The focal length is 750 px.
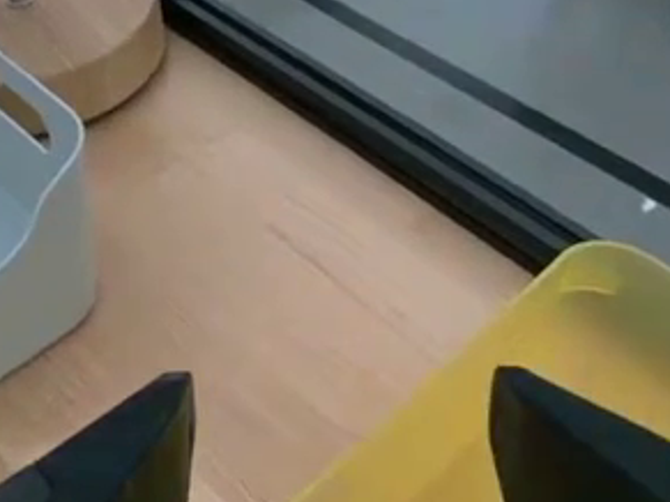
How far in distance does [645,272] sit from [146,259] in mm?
186

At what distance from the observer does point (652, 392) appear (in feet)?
0.822

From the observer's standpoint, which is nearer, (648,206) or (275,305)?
(275,305)

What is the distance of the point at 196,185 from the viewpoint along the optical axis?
0.335 metres

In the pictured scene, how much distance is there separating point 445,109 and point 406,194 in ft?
4.840

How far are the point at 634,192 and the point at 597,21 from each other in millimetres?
662

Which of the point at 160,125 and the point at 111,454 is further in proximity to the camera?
the point at 160,125

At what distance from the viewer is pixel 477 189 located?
322 millimetres

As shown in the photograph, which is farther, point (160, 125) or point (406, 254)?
point (160, 125)

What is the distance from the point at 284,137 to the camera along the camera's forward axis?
36.0 cm

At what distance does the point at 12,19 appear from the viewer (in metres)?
0.355

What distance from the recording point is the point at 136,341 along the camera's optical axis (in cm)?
27.7

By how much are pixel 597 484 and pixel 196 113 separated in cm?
31.8

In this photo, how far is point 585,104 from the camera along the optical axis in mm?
1812

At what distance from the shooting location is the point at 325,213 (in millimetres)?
329

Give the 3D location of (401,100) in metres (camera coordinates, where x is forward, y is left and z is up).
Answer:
(1.784, -0.151, 0.355)

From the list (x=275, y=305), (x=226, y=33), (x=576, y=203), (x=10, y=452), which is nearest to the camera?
(x=10, y=452)

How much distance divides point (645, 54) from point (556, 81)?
11.04 inches

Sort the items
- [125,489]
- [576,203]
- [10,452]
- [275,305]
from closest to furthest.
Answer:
[125,489]
[10,452]
[275,305]
[576,203]

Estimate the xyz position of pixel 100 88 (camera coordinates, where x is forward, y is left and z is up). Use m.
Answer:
(0.349, 0.113, 0.078)

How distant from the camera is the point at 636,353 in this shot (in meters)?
0.251

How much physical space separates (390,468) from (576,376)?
0.080 metres

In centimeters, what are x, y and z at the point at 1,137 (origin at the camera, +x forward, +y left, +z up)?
(29.3, 13.7, 4.7)
